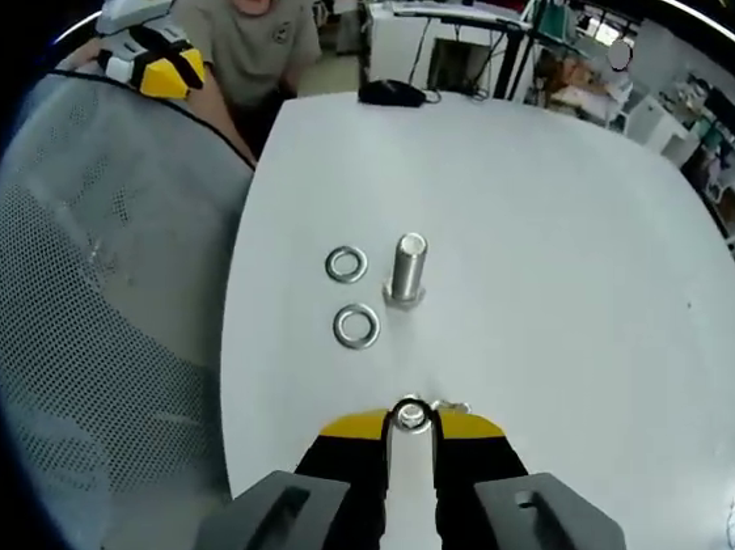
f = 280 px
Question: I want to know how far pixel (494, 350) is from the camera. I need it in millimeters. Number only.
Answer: 198

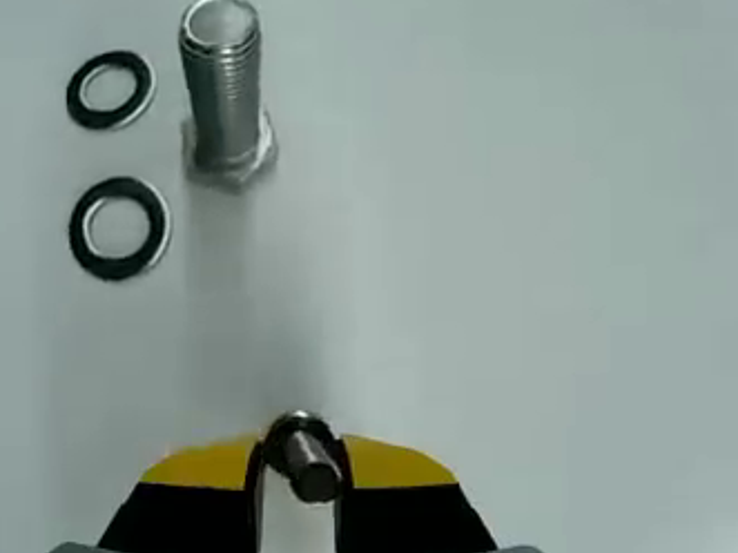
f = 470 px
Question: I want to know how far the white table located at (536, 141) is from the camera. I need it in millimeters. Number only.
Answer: 187

